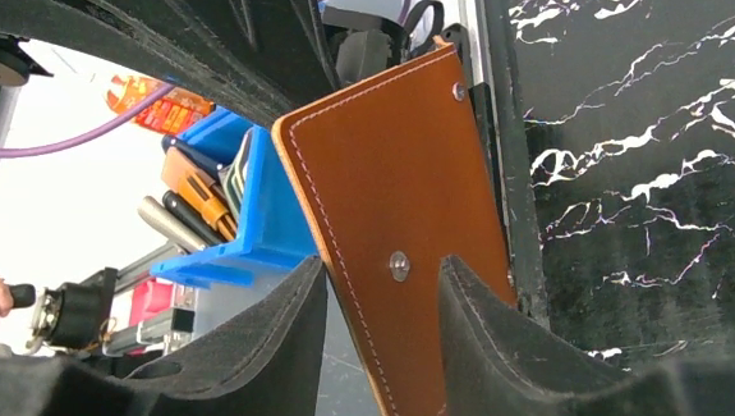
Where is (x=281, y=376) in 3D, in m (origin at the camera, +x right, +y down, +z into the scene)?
(-0.012, 0.023, 0.078)

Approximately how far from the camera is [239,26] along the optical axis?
14.6cm

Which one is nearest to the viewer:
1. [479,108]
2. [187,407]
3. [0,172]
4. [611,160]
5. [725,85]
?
[187,407]

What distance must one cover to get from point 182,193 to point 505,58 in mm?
356

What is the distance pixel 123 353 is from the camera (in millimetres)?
878

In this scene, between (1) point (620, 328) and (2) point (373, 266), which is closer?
(2) point (373, 266)

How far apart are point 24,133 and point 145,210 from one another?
177.7cm

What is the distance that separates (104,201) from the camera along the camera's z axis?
3.843 feet

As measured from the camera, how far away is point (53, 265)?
133.5cm

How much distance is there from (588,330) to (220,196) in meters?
0.38

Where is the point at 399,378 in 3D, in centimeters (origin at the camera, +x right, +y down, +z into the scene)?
(0.9, 4.6, 15.1)

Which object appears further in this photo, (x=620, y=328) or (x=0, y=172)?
(x=0, y=172)

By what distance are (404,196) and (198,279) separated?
533mm

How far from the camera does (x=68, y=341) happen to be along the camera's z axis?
0.92 metres

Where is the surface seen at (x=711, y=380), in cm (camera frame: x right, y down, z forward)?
(2.1, 1.0, 3.2)

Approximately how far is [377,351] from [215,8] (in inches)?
3.85

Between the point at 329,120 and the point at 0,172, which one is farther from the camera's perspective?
the point at 0,172

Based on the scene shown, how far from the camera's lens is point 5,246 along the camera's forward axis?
185.0cm

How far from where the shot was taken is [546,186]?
39.0 centimetres

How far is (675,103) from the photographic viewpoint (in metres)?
0.33

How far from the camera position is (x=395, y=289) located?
5.97 inches

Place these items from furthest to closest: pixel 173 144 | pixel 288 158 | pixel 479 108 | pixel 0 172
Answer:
pixel 0 172, pixel 173 144, pixel 479 108, pixel 288 158

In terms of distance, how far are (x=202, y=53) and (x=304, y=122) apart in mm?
33
